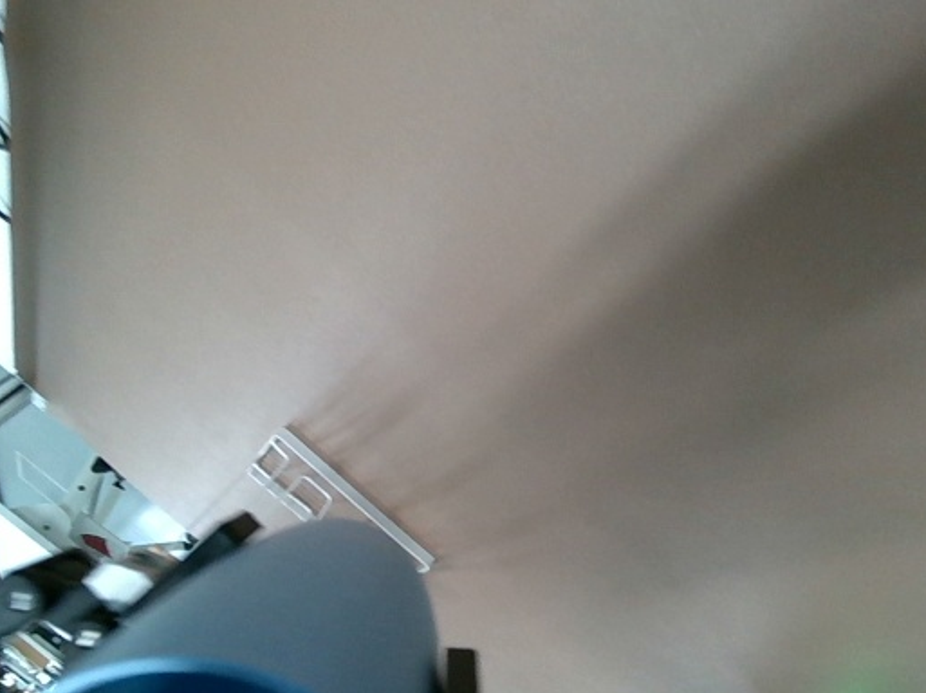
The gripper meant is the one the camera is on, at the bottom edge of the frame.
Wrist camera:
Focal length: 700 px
Input: Give me the depth of the cup at (x=282, y=632). In m, please.
Output: ~0.124m
Input: How much do I need to move up or down, in my own frame, to center the gripper on the cup at (x=282, y=632) in m?
Output: 0.029m up
Input: Which way is the cup at (x=282, y=632) from the fingertips, left or right, and how far in m?
Output: 0.019m to the left
